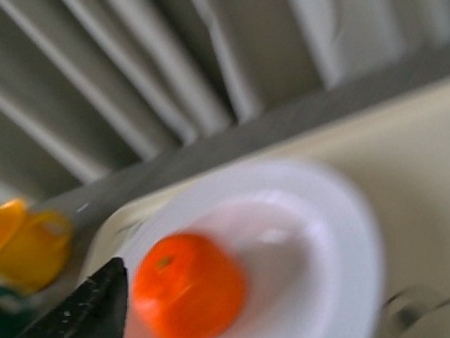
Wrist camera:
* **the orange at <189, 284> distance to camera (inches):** 11.6
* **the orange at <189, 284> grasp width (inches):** 2.8
